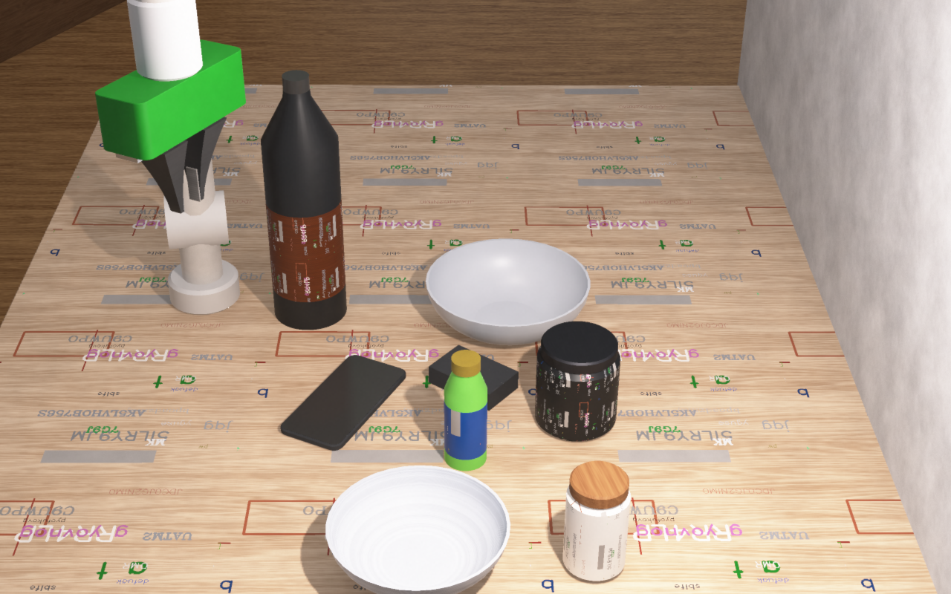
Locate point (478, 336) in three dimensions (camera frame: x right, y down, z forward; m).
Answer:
(0.003, 0.046, 1.650)

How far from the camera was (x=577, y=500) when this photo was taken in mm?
1320

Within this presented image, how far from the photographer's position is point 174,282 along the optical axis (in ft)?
5.71

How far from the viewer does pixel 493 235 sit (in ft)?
6.26

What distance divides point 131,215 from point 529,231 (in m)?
0.54

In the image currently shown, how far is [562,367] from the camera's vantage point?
1.49 meters

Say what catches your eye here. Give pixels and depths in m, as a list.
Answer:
- bowl [507, 289]: 1.782 m

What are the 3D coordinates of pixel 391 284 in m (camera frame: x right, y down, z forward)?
(-0.105, -0.016, 1.807)

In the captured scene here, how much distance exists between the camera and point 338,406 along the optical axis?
1.58m

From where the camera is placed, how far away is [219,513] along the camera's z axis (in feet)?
4.74

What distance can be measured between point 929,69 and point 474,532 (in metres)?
0.63

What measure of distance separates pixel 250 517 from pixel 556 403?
1.115 ft

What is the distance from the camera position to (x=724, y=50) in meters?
4.59

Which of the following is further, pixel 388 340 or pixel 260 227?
pixel 260 227

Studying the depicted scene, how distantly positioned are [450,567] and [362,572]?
0.08 meters

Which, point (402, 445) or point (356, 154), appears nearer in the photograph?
point (402, 445)

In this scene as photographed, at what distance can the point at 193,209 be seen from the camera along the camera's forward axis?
1.68m

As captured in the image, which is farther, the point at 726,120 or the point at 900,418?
the point at 726,120
